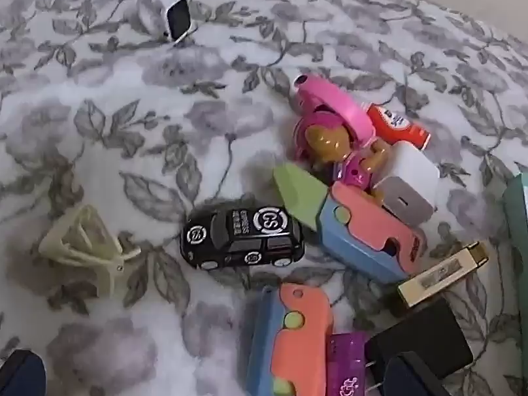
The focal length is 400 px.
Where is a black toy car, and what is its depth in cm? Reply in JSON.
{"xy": [223, 237], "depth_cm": 22.9}
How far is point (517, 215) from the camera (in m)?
0.238
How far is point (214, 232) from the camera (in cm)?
23.4
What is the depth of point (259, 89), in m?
0.318
